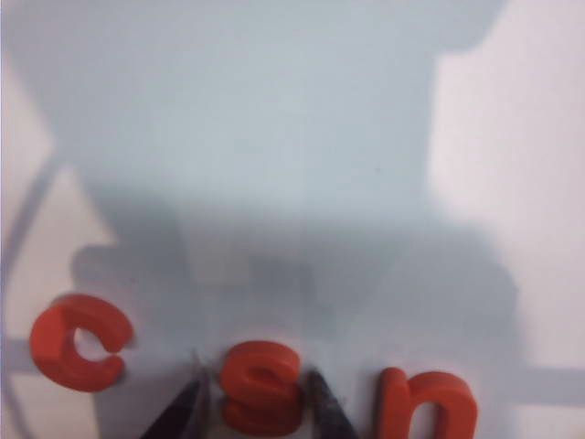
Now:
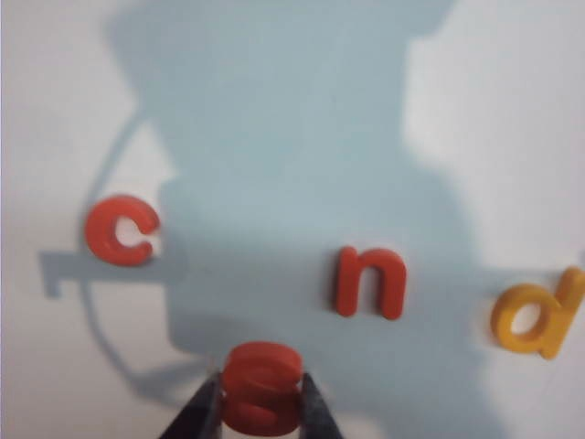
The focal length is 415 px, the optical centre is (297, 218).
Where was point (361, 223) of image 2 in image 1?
[412, 339]
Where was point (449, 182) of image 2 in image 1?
[539, 288]
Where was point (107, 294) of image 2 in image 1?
[67, 421]
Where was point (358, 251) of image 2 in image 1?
[408, 377]
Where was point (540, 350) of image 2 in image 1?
out of view
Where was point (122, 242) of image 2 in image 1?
[82, 361]
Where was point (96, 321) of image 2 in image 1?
out of view
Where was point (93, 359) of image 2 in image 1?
out of view
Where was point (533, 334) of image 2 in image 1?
out of view
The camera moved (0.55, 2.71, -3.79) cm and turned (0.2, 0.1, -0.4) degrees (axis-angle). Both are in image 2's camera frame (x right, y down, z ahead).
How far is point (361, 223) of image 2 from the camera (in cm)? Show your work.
In image 1: (412, 339)
Lens distortion: small
Without the rotation = (412, 339) rotated by (-0.2, -0.1, 0.4) degrees = (410, 341)
Shift in y = 341 - 223 = 118 px
Pixels from centre = 341 - 218 = 123 px
Depth = (focal length · move down - pixels from centre · move ahead) / shift = (415 · 2.71 - 123 · (-3.79)) / 118 = (1124.65 - (-466.17)) / 118 = 1590.82 / 118 = 13.5 cm
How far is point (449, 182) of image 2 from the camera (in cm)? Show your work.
In image 1: (539, 288)
Lens distortion: small
Without the rotation = (539, 288) rotated by (-0.2, -0.1, 0.4) degrees = (538, 291)
Shift in y = 291 - 182 = 109 px
Pixels from centre = 291 - 218 = 73 px
Depth = (focal length · move down - pixels from centre · move ahead) / shift = (415 · 2.71 - 73 · (-3.79)) / 109 = (1124.65 - (-276.67)) / 109 = 1401.32 / 109 = 12.9 cm
